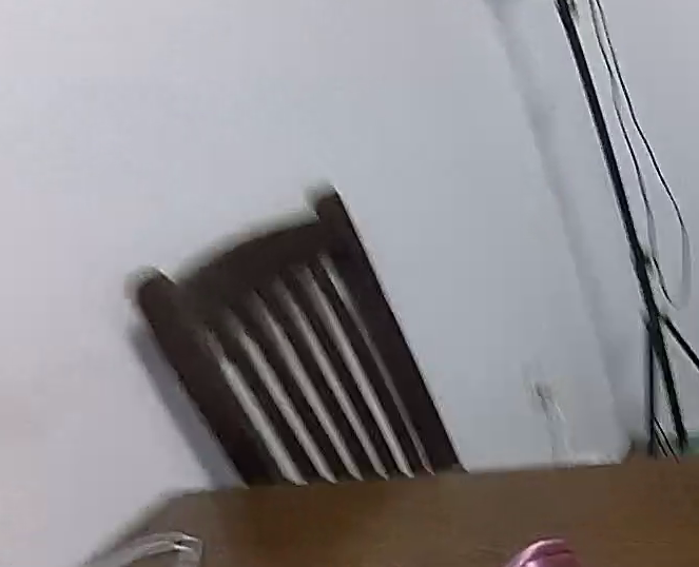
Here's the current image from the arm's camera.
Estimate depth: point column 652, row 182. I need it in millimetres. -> 1677mm
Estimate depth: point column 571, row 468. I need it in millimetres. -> 548mm
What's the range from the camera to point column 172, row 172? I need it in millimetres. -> 979mm
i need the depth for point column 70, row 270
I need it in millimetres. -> 836mm
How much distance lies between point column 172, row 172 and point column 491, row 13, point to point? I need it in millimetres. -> 1077mm
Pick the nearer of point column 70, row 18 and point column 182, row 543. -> point column 182, row 543
